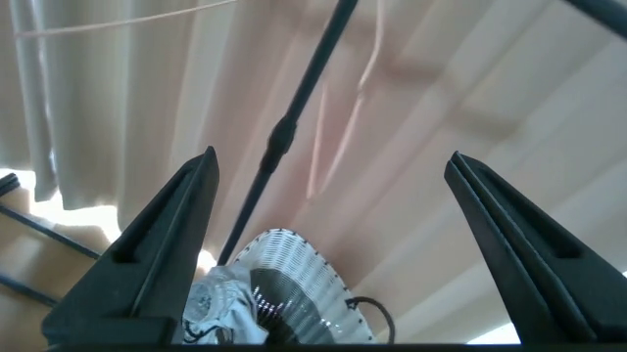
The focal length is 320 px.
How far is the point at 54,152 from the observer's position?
846 mm

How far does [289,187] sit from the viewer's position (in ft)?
2.737

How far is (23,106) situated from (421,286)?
3.663ft

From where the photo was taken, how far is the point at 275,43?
1.927ft

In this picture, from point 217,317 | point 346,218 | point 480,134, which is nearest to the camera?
point 217,317

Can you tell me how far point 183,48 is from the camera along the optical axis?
23.84 inches

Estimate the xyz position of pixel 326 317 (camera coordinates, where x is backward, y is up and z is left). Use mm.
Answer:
(-768, -343, -40)

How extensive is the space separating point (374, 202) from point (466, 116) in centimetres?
31.0

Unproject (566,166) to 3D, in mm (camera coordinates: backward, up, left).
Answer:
(-607, 18, -496)

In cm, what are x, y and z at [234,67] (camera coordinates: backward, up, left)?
(-64.1, 21.9, 15.2)

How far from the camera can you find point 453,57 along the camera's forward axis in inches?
22.53

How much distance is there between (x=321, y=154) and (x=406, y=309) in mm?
551

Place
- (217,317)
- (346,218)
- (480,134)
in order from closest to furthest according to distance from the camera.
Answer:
(217,317) < (480,134) < (346,218)

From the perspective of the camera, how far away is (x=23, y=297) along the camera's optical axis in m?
0.794

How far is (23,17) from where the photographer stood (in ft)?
2.052

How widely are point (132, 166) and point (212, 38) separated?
438 mm

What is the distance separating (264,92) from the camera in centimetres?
65.8

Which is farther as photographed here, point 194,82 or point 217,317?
point 194,82

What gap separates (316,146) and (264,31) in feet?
0.878

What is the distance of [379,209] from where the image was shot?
0.848m

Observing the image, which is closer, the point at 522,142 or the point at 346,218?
the point at 522,142

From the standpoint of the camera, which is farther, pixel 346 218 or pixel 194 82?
pixel 346 218

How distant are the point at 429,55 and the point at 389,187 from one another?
332mm
